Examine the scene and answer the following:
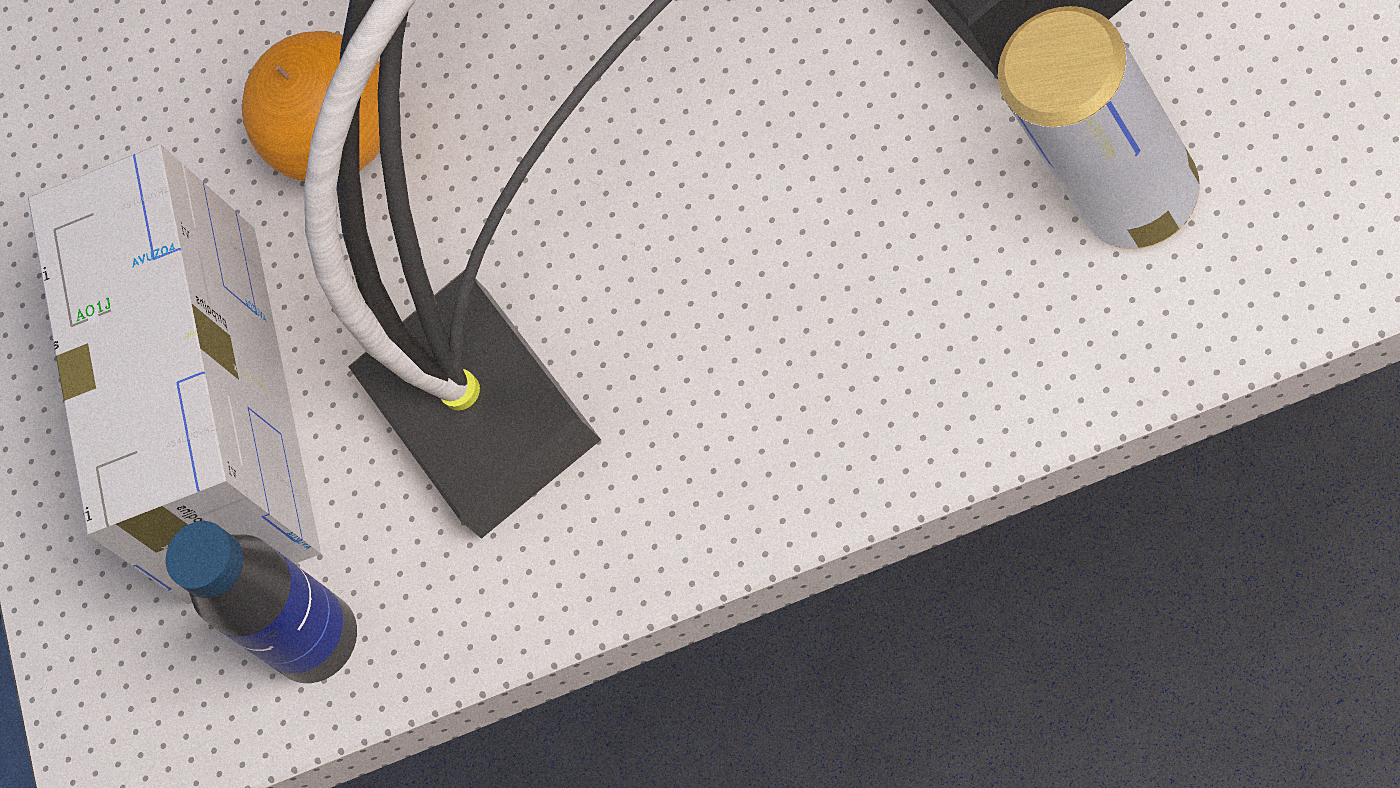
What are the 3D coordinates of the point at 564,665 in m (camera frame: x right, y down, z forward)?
(-0.059, 0.118, 1.747)

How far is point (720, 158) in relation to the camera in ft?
5.941

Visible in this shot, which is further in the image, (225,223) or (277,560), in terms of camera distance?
(225,223)

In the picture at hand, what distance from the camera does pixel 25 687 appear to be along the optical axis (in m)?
1.837

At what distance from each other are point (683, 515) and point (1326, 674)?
0.813 metres

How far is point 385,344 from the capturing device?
1.739 metres

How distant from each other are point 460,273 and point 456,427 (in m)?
0.075

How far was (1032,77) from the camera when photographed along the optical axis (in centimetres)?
161.6

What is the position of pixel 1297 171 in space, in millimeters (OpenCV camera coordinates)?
(253, -94, 1710)

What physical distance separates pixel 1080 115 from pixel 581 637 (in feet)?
1.078

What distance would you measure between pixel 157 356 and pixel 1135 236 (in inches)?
16.80

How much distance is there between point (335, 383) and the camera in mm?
1838

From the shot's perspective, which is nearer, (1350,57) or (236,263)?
(1350,57)

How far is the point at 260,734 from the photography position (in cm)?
178.5

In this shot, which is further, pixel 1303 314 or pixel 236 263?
pixel 236 263

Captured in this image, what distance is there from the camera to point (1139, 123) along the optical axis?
163.6 cm

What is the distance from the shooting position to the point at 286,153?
1.834 meters

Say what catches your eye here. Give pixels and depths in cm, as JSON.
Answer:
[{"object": "box", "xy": [168, 363], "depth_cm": 175.5}]
